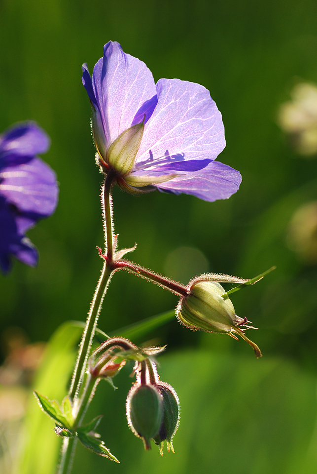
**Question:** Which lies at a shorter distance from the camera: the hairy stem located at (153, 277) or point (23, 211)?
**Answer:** the hairy stem located at (153, 277)

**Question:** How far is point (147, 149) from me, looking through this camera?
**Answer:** 12.4 cm

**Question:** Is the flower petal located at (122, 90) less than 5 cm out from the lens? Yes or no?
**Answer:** no

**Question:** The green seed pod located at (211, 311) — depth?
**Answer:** 11.4 cm

